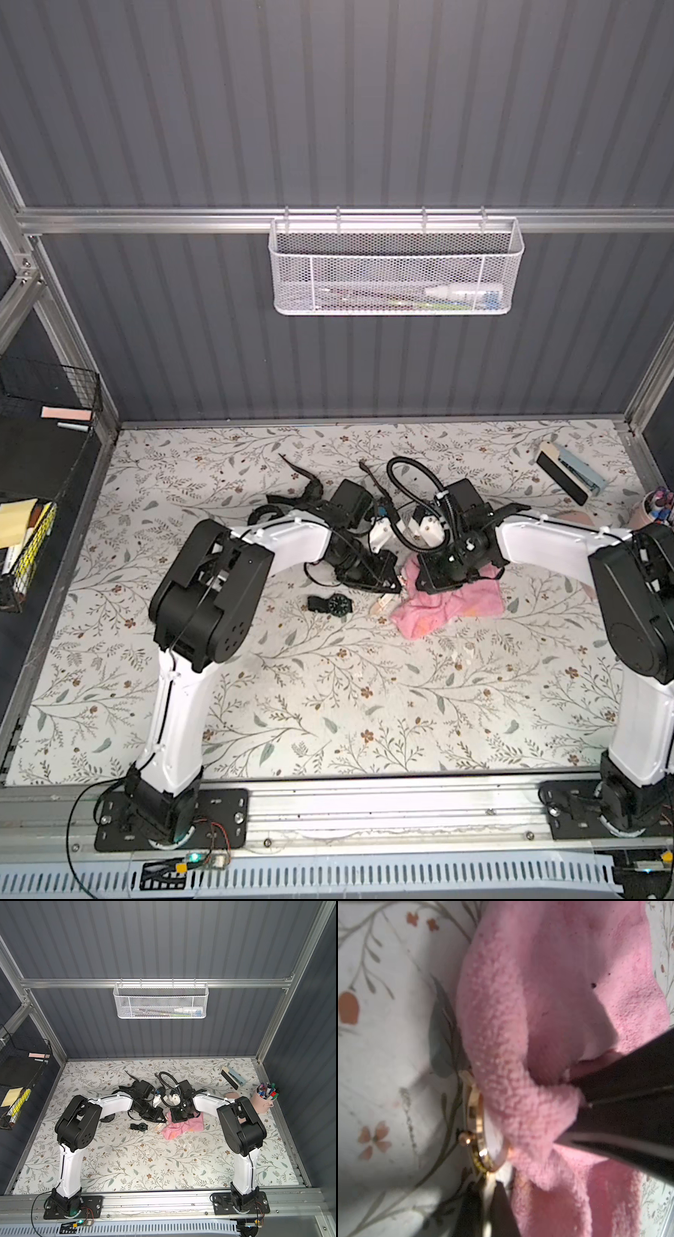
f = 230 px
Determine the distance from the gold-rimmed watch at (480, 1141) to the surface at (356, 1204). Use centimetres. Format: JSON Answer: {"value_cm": 4.3}
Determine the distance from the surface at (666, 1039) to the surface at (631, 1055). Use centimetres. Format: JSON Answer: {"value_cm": 1.1}
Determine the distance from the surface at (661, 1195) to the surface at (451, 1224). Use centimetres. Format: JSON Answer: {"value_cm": 28.3}
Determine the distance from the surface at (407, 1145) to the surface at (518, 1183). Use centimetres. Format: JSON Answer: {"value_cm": 5.6}
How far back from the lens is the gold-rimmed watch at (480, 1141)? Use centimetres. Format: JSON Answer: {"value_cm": 8.7}
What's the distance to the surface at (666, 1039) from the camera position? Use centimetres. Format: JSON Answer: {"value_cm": 7.9}
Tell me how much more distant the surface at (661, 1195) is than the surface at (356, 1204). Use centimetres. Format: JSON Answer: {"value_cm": 21.6}
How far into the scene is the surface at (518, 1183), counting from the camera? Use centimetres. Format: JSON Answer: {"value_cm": 10.8}
